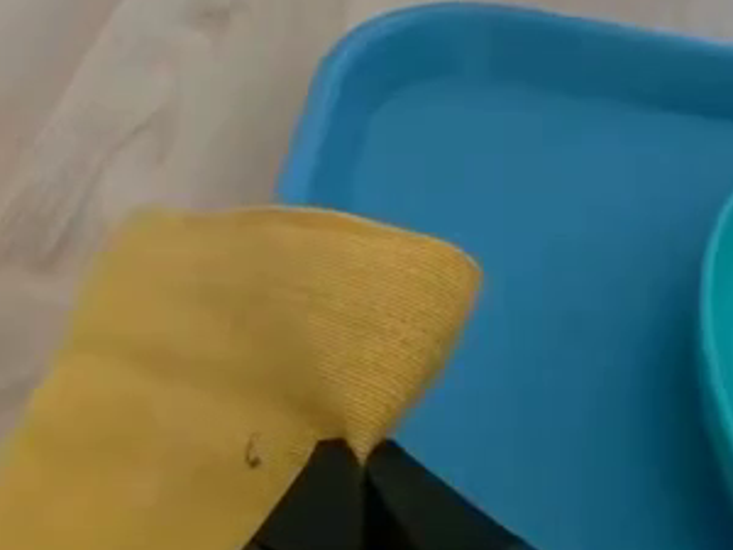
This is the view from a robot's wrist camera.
> Could you tell me how far apart the spot at x=133, y=211 and the tray located at x=560, y=199 really are?
Somewhere around 14.4 centimeters.
> How far are the spot at x=463, y=421 and the spot at x=20, y=59 from each other?
roughly 21.4 centimeters
> Based on this photo, what's the distance between the spot at x=96, y=6 and the spot at x=526, y=216?
I'd say 19.4 centimeters.
> Which is at less depth: the tray located at x=560, y=199 or the spot at x=463, y=421?
The nearer one is the spot at x=463, y=421.
